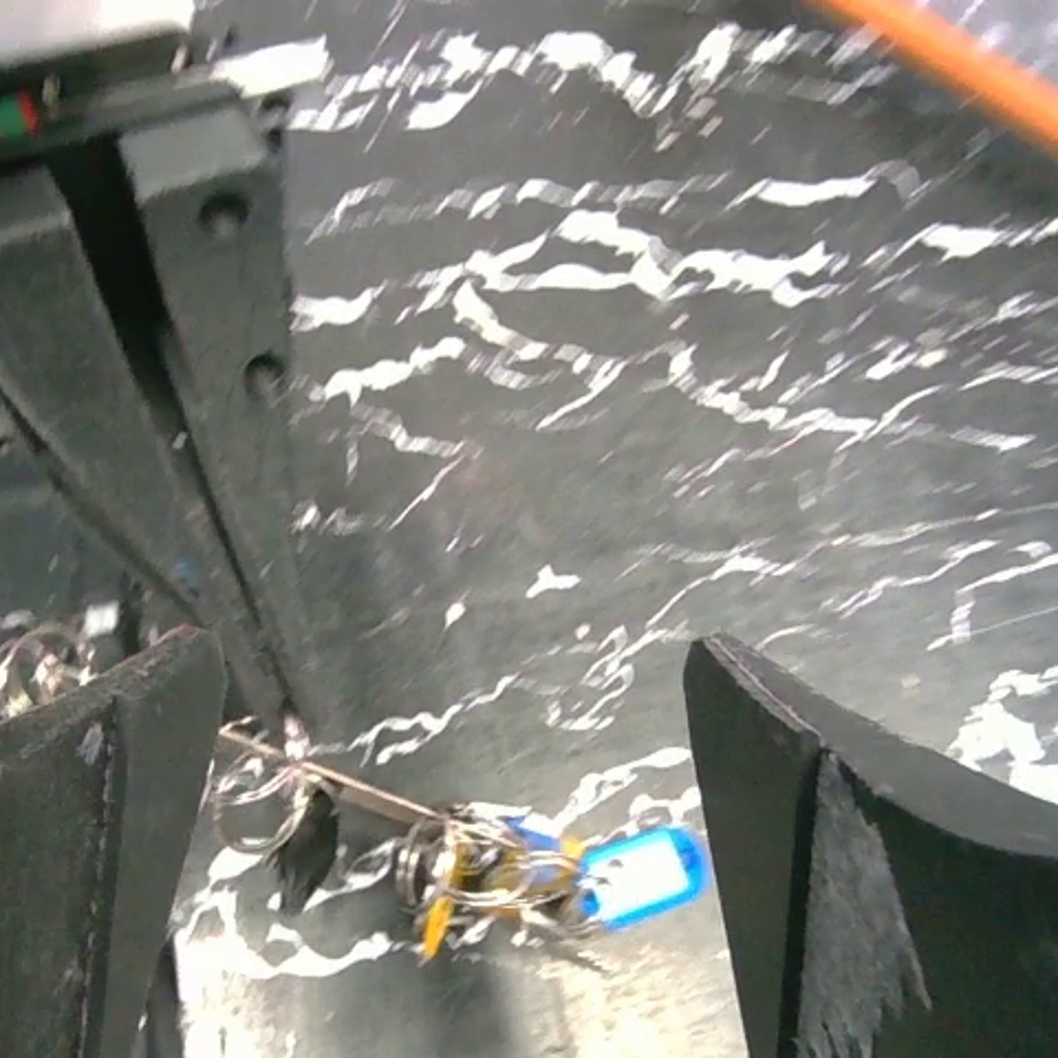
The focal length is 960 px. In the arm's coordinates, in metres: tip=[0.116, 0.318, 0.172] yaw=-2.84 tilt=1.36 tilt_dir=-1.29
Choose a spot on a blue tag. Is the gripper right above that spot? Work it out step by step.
Blue tag: at (644, 871)
Where the gripper would land: (435, 840)
Gap right in the image ≈ 0.062 m
Gap up in the image ≈ -0.009 m
Image right, in the arm's axes = (cos(yaw), sin(yaw)) = (cos(-2.84), sin(-2.84)) = (-0.955, -0.297)
Image up, in the arm's axes = (-sin(yaw), cos(yaw)) = (0.297, -0.955)
Move = gap right × image right + gap up × image up = 0.062 × (-0.955, -0.297) + (-0.009) × (0.297, -0.955) = (-0.062, -0.010) m
Target = tip + move = (0.116, 0.318) + (-0.062, -0.010) = (0.054, 0.308) m
Length of the move = √((-0.062)² + (-0.010)²) = 0.063 m
Lined up (within 0.02 m)? 0.063 ≥ 0.02, so no
